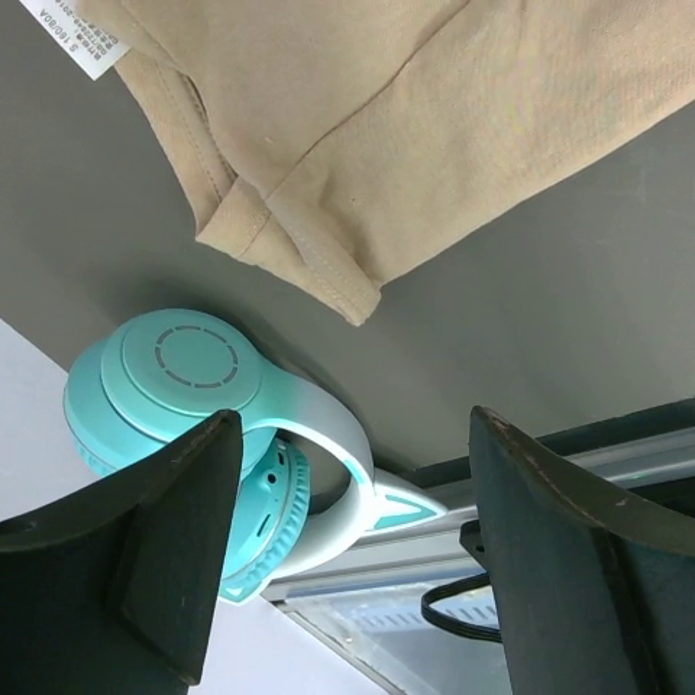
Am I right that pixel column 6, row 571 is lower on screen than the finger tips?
Yes.
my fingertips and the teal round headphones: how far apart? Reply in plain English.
Distance from the fingertips to the teal round headphones: 9.9 centimetres.
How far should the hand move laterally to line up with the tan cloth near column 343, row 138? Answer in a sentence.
The left-right offset of the tan cloth with respect to the end effector is 0.3 centimetres left.
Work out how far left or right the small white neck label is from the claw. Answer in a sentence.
The left-right offset of the small white neck label with respect to the end effector is 8.1 centimetres left.
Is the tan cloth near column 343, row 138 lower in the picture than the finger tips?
No.
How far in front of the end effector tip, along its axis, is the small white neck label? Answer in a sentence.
The approach depth from the fingertips to the small white neck label is about 9.7 centimetres.
